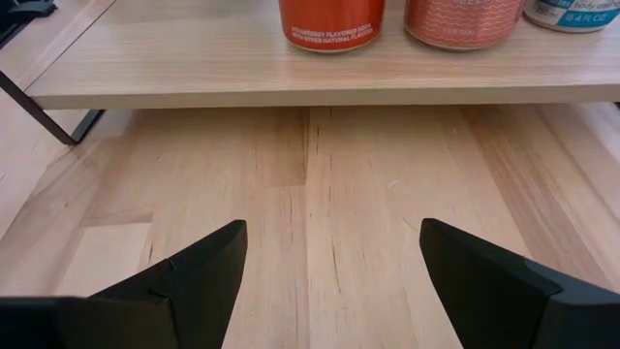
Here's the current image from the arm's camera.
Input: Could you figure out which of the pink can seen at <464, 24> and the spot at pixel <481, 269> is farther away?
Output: The pink can seen at <464, 24>
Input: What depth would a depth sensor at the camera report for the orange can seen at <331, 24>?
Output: 6.8 inches
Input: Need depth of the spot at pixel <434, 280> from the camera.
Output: 3.8 inches
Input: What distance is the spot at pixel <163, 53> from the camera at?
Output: 8.6 inches
